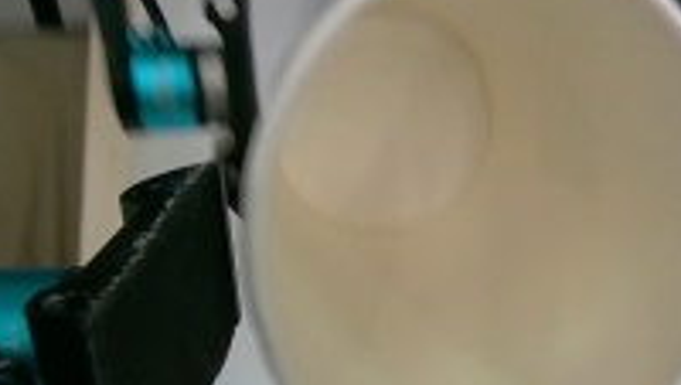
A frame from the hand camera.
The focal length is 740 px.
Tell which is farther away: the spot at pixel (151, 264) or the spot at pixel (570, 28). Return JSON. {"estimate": "spot at pixel (570, 28)"}
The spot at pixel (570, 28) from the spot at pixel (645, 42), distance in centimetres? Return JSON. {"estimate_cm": 1.3}
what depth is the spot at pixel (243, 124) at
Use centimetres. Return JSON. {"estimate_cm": 12.8}
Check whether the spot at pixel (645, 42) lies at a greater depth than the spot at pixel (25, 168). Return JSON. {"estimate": false}
